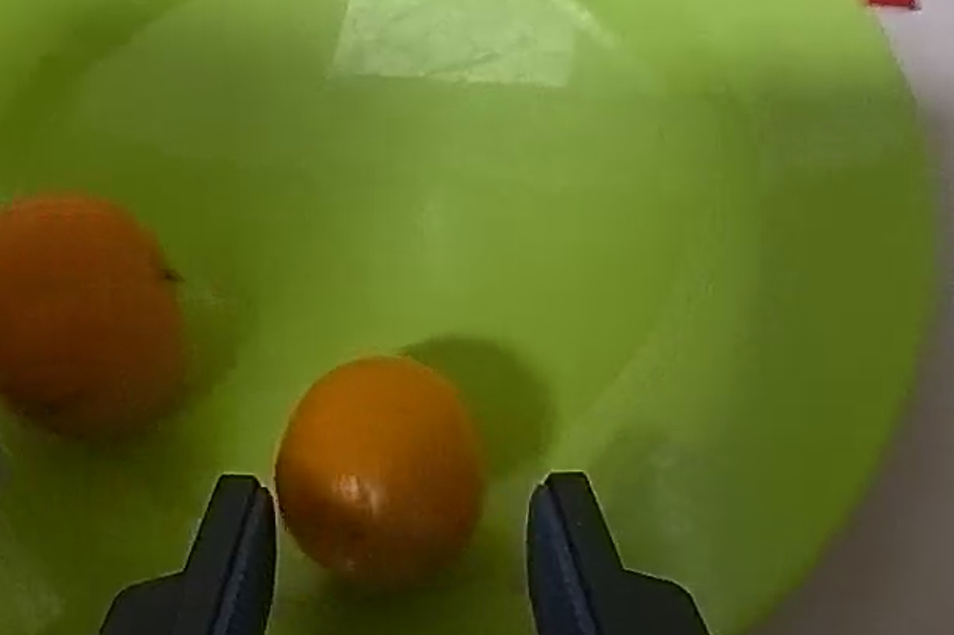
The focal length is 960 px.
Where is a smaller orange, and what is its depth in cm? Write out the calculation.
Location: (382, 449)
Edges: (379, 357), (379, 589)
Apparent size = 589 − 357 = 232 px
Actual size ≈ 3.3 cm
Distance = focal length × actual size ÷ apparent size = 960 × 3.3 ÷ 232 = 13.7 cm
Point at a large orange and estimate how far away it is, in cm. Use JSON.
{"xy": [70, 293], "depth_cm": 14.4}
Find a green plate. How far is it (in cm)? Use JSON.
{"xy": [484, 83], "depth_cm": 19.0}
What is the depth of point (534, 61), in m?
0.190
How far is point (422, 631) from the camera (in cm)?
13.1
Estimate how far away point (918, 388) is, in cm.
15.1
